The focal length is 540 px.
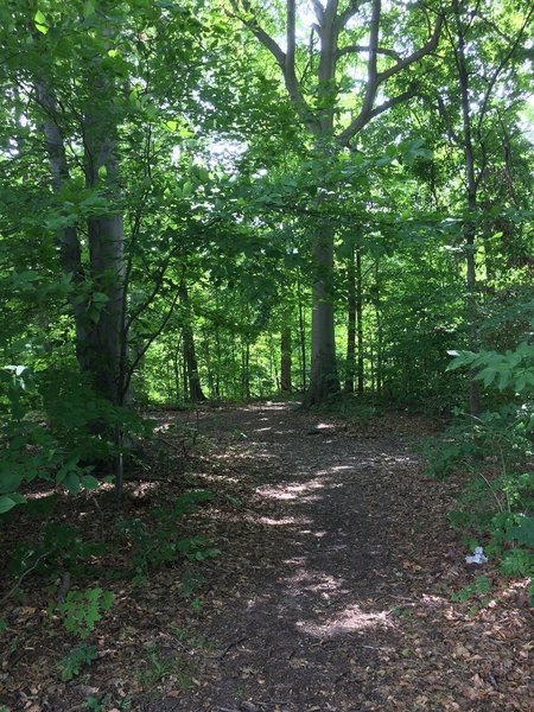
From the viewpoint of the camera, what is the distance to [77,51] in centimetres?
358

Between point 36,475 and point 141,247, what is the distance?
263 centimetres

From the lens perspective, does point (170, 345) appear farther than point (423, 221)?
Yes

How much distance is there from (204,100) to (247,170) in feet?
2.32

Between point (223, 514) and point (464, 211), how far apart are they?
3.91 m

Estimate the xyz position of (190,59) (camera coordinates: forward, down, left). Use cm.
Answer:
(446, -247, 64)

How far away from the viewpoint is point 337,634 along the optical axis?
3518mm

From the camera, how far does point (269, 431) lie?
11219mm

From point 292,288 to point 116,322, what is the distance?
198cm

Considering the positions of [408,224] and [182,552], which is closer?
[408,224]

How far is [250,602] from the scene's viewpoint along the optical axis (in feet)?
13.0

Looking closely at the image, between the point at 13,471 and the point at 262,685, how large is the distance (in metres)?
1.85

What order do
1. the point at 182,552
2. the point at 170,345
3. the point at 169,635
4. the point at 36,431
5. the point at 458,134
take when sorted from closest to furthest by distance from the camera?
the point at 36,431 < the point at 169,635 < the point at 182,552 < the point at 458,134 < the point at 170,345

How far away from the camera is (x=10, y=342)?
319 centimetres

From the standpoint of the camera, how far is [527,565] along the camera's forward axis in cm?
344

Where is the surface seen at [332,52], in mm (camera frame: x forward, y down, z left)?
(12953, -7326, -1591)

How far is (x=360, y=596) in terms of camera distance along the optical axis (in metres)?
4.01

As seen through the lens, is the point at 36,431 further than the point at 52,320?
No

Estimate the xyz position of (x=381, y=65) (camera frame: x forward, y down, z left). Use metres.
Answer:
(15.67, -8.48, -3.35)

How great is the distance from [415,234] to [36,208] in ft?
8.76

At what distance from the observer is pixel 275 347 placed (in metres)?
22.5

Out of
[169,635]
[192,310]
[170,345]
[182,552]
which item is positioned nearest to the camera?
[169,635]

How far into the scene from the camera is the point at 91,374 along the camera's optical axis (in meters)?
4.79
